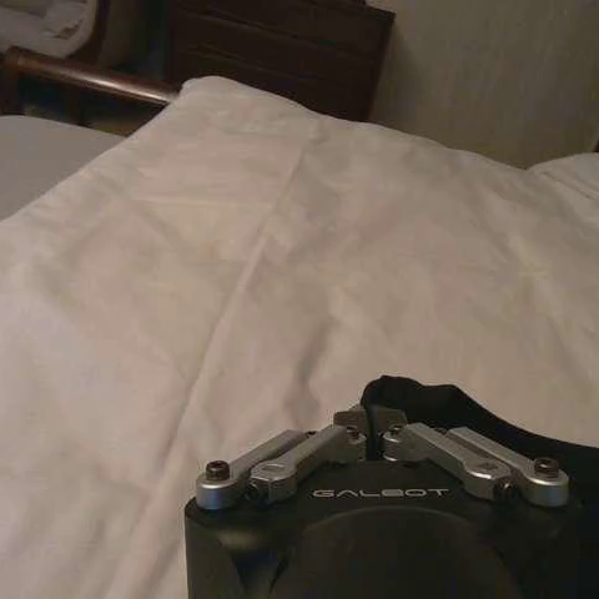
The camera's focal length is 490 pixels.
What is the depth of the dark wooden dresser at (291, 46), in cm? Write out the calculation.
Real span ≈ 111.8 cm
Edge pixels: (168, 20), (381, 65)
Span in the image = √((381 - 168)² + (65 - 20)²) = 218 px
Distance from the camera = focal length × real span / span in the image = 490 × 111.8 / 218 = 251.3 cm
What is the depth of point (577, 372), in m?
0.539
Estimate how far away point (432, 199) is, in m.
0.900
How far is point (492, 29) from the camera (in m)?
2.945
